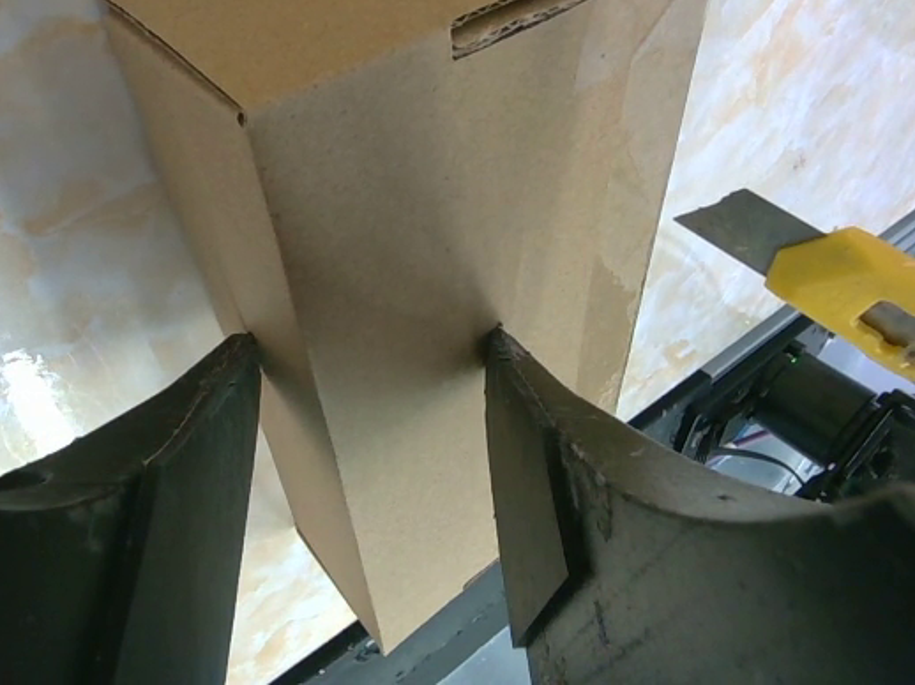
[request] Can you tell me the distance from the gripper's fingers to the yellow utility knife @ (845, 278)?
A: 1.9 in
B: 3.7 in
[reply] B: 3.7 in
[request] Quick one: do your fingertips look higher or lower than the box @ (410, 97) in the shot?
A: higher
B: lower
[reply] B: lower
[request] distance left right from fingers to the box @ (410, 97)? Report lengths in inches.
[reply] right 0.2 in
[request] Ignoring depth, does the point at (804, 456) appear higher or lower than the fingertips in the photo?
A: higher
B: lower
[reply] B: lower
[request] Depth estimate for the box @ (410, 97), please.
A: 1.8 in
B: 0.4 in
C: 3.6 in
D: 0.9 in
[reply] C: 3.6 in
